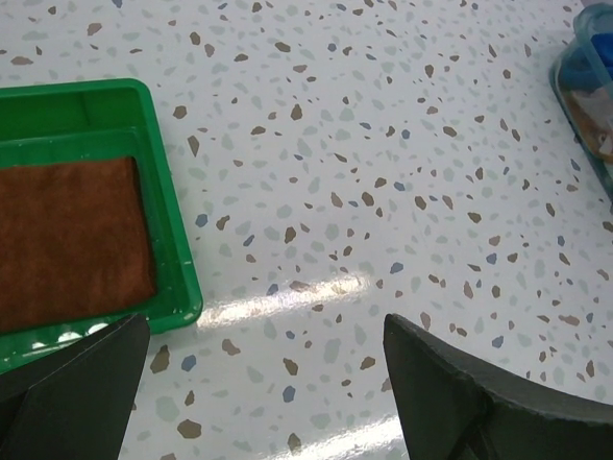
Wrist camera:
Query: Where along the depth axis is the rust-brown towel near [48, 242], counting from the camera? Answer in a sentence.
Result: Along the camera's viewing axis, the rust-brown towel near [48, 242] is 36.4 centimeters out.
Query: Say whether the arm needs to shift left or right to align with the green tray near [83, 120]. Answer in a sentence.
Result: In the photo, the green tray near [83, 120] is found to the left of the gripper.
Query: quick check: the rust-brown towel near [48, 242] left or right of the tool tip
Answer in a sentence.
Result: Relative to the end effector, the rust-brown towel near [48, 242] falls on the left.
Query: How much further along its pointing direction must the tool tip go to reach the level of the green tray near [83, 120]? Answer in a sentence.
Result: Along where the gripper points, the separation between its tips and the green tray near [83, 120] is 29.1 centimeters.
